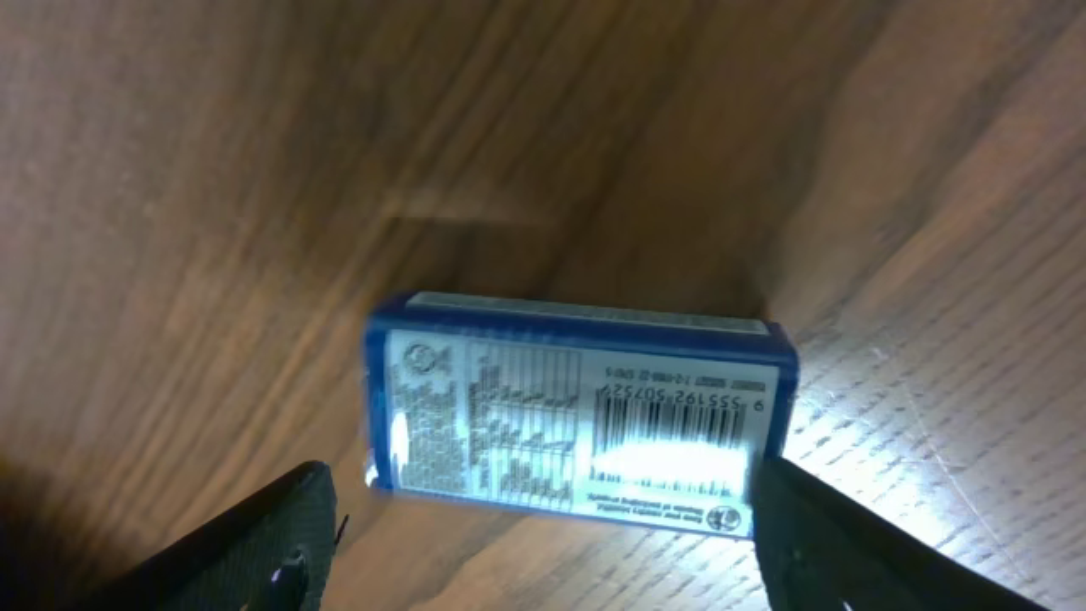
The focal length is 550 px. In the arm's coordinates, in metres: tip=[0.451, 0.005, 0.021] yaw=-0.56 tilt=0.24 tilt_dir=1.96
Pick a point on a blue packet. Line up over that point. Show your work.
Blue packet: at (570, 409)
Going straight down, the gripper lands at: (546, 476)
Error right in the image ≈ 0.004 m
Error up in the image ≈ 0.014 m
Image right, in the arm's axes = (cos(yaw), sin(yaw)) = (cos(-0.56), sin(-0.56)) = (0.847, -0.531)
Image up, in the arm's axes = (-sin(yaw), cos(yaw)) = (0.531, 0.847)
Move = error right · image right + error up · image up = 0.004 · (0.847, -0.531) + 0.014 · (0.531, 0.847) = (0.011, 0.010) m
Goal = tip + move = (0.451, 0.005) + (0.011, 0.010) = (0.462, 0.015) m
Distance to move = √(0.011² + 0.010²) = 0.015 m
Lined up before the move (within 0.02 m)? 0.015 < 0.02, so yes
